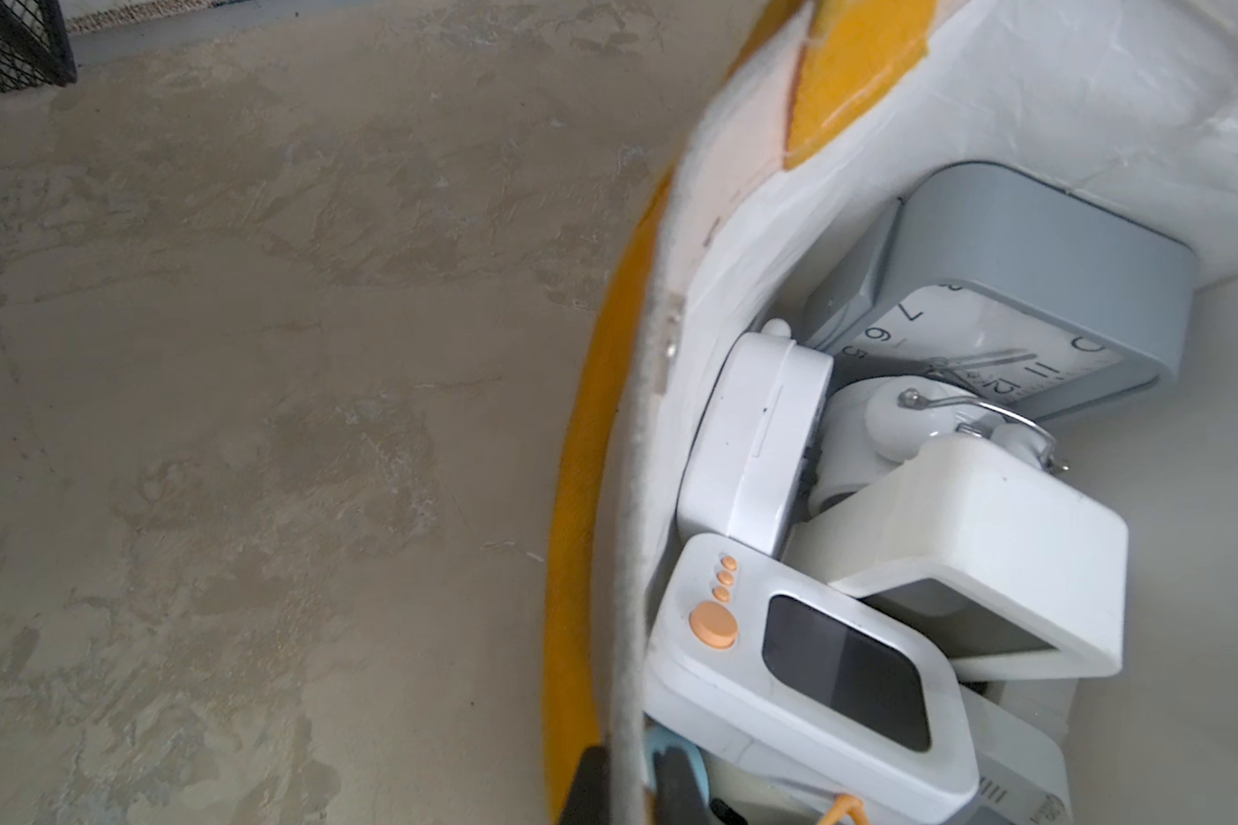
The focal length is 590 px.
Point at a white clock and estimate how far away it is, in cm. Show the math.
Pixel: (814, 694)
Endpoints: (773, 782), (862, 605)
Span in the image = sqrt((862 - 773)^2 + (782 - 605)^2) = 198 px
Physical span: about 5.8 cm
Distance = focal length * physical span / span in the image = 590 * 5.8 / 198 = 17.3 cm
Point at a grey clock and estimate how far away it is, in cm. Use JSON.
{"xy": [1041, 245], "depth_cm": 16.6}
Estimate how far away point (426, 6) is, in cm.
35.7
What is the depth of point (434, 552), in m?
0.28
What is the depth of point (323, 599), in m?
0.27
